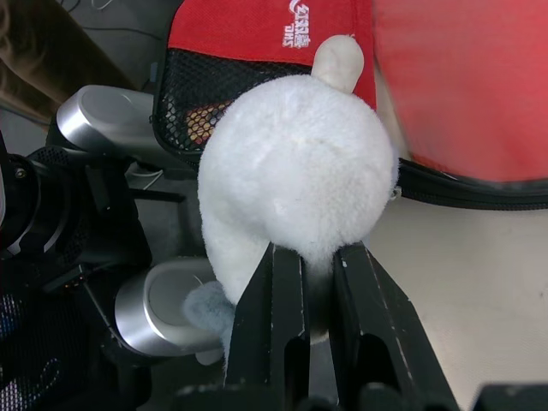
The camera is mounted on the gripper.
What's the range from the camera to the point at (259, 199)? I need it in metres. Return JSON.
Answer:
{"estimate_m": 0.084}
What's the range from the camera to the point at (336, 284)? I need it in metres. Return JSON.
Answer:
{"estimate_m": 0.074}
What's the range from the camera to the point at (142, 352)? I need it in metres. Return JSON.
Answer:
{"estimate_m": 0.276}
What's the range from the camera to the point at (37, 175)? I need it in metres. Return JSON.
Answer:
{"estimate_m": 0.235}
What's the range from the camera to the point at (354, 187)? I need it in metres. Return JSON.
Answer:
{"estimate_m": 0.081}
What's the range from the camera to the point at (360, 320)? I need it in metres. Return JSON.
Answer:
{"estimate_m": 0.064}
